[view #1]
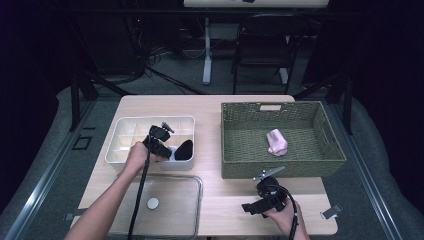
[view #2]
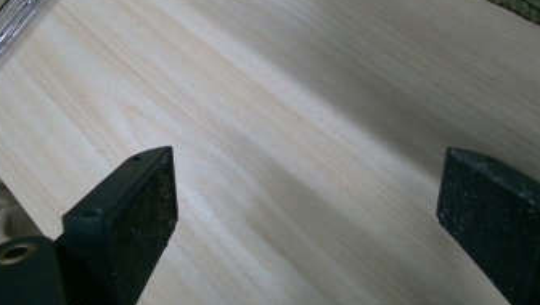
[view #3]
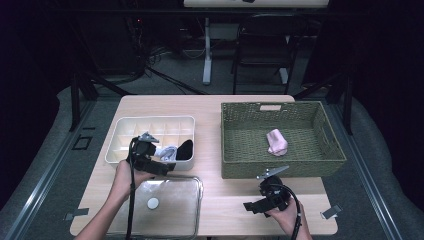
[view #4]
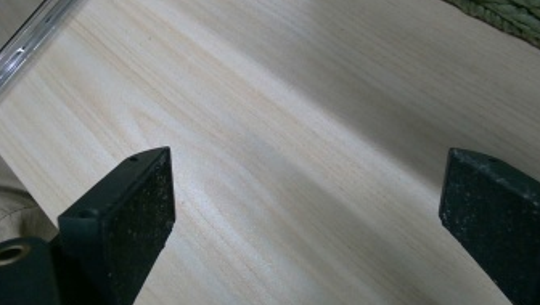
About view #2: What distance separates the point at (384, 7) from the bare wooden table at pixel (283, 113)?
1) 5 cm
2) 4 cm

1) 5 cm

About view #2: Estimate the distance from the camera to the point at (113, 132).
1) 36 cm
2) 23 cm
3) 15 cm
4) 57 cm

3) 15 cm

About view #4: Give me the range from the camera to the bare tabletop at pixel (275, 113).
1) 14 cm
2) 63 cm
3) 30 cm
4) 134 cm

1) 14 cm

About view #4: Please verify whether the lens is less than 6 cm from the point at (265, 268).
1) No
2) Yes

1) No

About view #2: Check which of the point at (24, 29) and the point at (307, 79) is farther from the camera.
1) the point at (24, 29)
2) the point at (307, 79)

1) the point at (24, 29)

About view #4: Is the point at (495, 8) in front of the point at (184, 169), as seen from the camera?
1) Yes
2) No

1) Yes

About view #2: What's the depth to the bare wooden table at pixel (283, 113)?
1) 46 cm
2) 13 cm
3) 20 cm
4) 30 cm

2) 13 cm

